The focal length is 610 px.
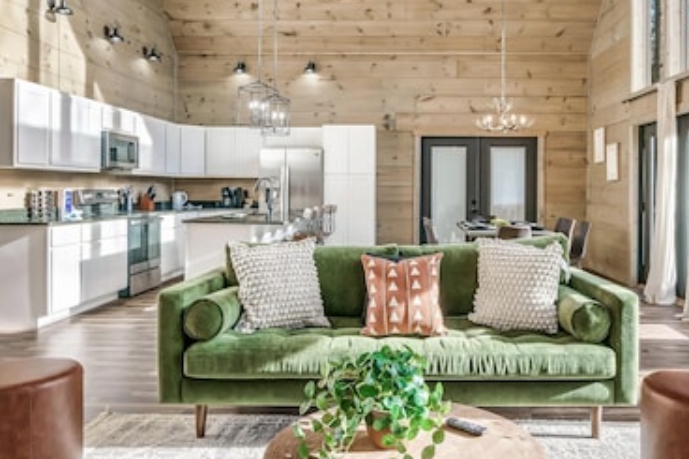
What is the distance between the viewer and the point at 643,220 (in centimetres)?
712

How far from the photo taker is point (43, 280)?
513 centimetres

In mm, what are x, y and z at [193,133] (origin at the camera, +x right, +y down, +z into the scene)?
(-2125, -1357, 8639)

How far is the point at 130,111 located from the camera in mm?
7214

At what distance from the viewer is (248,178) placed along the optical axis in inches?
352

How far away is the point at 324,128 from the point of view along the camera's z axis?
8465mm

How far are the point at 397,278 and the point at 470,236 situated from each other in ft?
11.3

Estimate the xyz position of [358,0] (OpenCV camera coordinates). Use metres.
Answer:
(0.19, -3.07, 8.09)

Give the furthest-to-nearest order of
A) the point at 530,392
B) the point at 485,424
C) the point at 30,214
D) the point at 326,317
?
the point at 30,214
the point at 326,317
the point at 530,392
the point at 485,424

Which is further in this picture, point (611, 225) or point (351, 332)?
point (611, 225)

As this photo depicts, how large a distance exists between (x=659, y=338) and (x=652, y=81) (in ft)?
11.4

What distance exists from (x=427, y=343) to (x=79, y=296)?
3.93 meters

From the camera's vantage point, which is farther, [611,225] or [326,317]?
[611,225]

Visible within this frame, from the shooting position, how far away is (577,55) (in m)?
8.72

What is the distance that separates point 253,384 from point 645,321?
402 cm

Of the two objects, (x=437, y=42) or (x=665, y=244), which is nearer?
(x=665, y=244)

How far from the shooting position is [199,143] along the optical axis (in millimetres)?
8708

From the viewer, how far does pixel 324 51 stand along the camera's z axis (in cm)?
884

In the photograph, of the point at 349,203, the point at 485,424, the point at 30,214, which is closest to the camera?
the point at 485,424

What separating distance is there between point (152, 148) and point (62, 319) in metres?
2.80

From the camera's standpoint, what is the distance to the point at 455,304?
137 inches

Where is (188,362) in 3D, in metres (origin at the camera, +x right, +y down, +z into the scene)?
(-0.71, 0.60, 2.86)

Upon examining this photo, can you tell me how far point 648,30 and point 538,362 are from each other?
5795 millimetres
